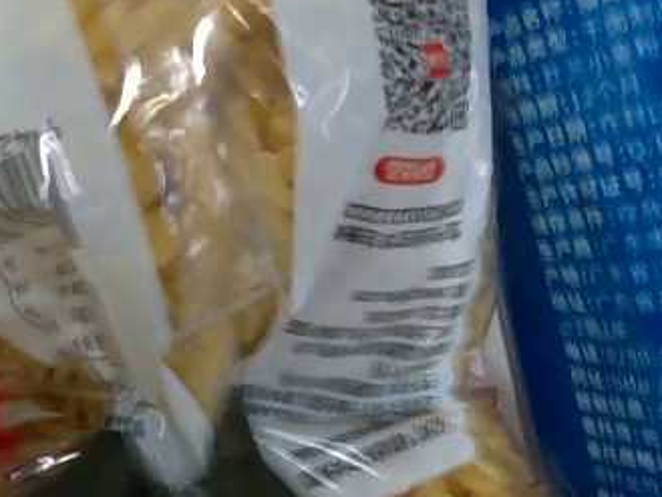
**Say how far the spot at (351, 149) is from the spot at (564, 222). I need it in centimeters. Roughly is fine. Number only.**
6

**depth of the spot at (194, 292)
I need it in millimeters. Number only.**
116

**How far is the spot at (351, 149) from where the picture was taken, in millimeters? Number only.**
125

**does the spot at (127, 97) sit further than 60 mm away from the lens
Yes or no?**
Yes

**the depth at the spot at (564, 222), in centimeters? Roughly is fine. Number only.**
17

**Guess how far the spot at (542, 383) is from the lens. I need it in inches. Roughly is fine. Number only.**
7

